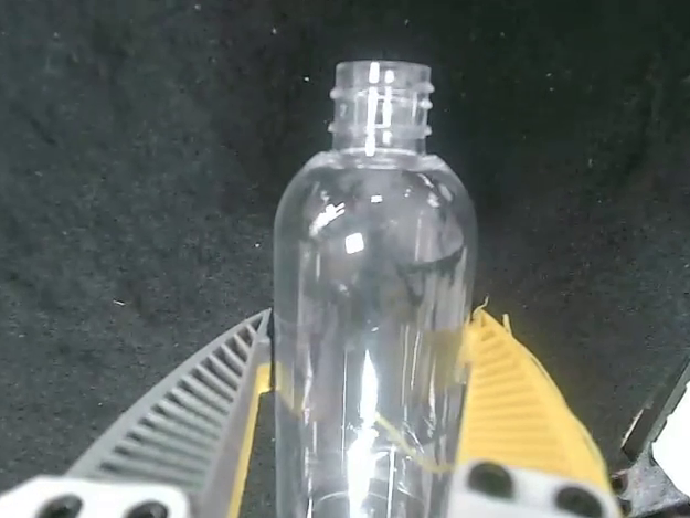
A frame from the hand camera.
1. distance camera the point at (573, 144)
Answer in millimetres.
139
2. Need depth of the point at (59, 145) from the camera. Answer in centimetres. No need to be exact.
13
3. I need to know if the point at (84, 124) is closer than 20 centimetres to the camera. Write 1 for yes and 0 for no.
1
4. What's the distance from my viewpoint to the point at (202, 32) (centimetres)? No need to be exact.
12
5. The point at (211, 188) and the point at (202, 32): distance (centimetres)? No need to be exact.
4
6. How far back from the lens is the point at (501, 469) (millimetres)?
80
